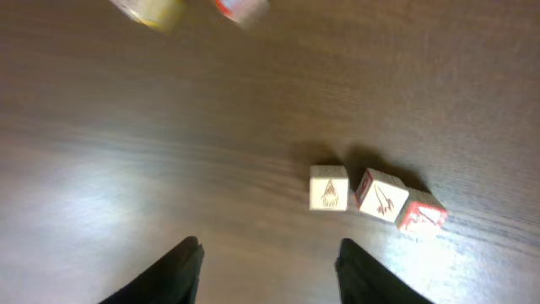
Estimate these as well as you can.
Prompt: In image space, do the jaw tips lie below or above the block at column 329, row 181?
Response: Below

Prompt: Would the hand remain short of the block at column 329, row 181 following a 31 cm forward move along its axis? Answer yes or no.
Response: No

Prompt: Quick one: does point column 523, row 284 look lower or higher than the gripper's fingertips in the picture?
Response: Lower

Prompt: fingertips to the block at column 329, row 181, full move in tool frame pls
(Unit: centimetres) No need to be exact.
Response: 5 cm right; 5 cm down; 13 cm forward

